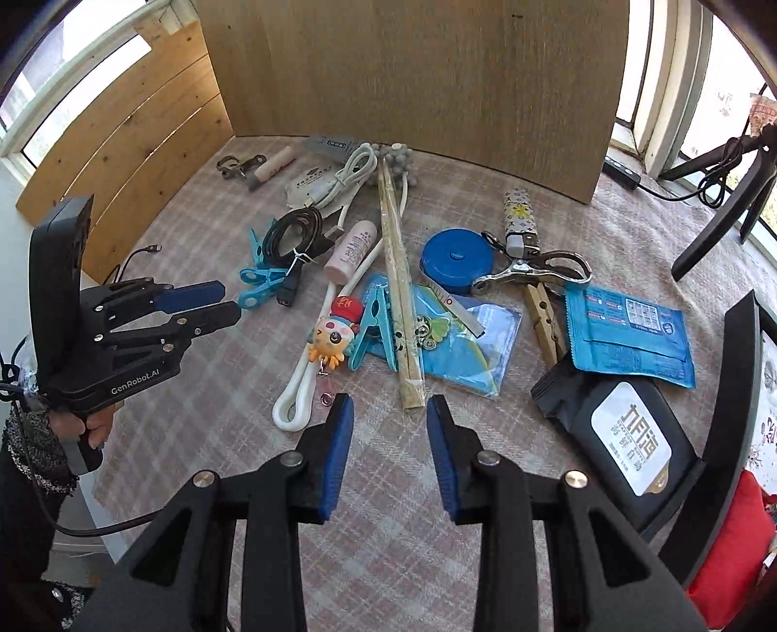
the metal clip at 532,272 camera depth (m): 0.17
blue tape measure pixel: 456,259
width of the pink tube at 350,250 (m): 0.02
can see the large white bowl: No.
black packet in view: Yes.
